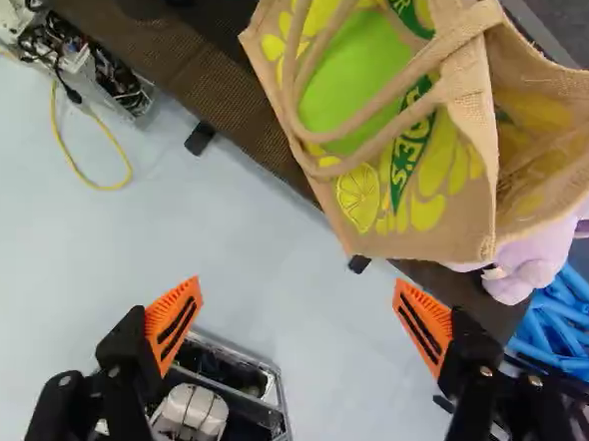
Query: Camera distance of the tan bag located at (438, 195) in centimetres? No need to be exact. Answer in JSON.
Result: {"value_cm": 21}
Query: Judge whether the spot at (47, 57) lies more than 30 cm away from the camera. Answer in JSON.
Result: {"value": true}
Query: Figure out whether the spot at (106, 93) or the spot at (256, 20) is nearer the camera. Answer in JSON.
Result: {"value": "spot at (256, 20)"}
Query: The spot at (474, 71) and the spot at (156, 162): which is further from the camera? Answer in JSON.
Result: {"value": "spot at (156, 162)"}
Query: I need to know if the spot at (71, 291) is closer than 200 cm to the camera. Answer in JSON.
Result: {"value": true}
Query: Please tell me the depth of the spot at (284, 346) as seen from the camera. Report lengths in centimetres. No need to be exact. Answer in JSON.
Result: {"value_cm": 104}
